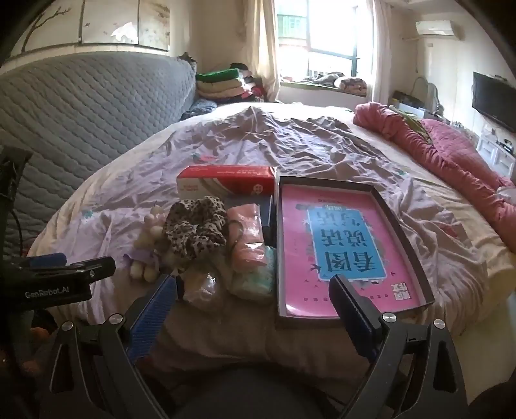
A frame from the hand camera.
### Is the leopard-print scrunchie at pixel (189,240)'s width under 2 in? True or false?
false

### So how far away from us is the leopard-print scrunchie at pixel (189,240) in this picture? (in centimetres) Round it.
21 cm, roughly.

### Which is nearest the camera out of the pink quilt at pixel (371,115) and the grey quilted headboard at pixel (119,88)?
The grey quilted headboard sits closer.

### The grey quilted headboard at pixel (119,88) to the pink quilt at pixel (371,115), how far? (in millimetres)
1380 mm

